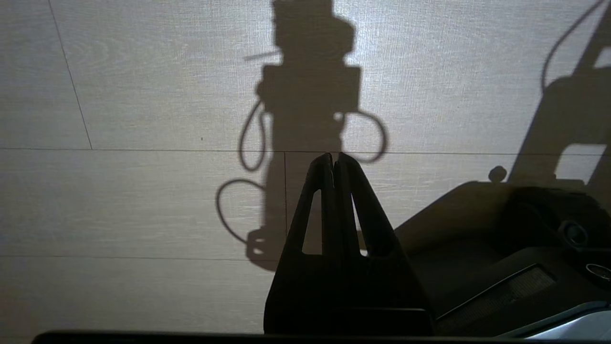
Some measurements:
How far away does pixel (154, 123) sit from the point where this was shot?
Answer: The depth is 0.436 meters.
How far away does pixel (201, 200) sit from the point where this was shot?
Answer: The depth is 0.483 meters.
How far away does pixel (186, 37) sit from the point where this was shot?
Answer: The depth is 0.392 meters.
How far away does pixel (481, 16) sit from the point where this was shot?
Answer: The depth is 0.378 meters.
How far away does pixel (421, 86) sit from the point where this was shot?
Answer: The depth is 0.412 meters.
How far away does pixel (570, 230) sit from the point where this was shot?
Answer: The depth is 0.310 meters.
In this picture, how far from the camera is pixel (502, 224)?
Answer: Roughly 0.479 meters.
